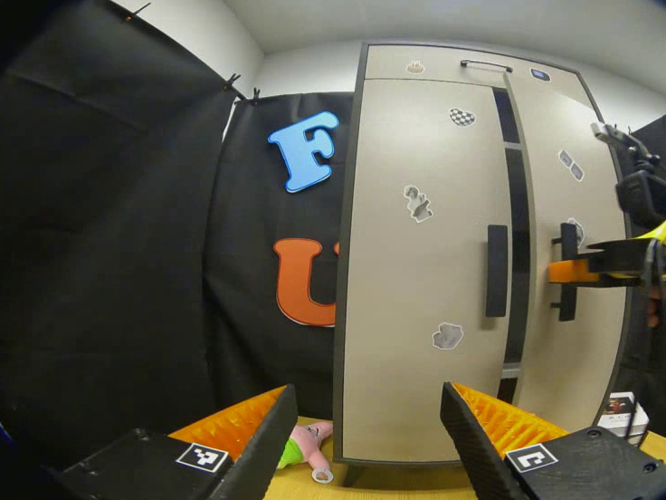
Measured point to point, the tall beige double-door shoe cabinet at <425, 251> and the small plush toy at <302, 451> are 56 centimeters apart.
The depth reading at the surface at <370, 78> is 45 centimeters.
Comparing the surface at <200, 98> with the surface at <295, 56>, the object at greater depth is the surface at <295, 56>.
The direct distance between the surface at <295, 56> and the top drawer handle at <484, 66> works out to 151 centimeters.
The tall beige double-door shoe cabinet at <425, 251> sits 39 centimeters from the camera.
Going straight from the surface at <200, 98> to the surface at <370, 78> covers 62 centimeters.
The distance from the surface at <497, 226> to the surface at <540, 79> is 42 centimeters.
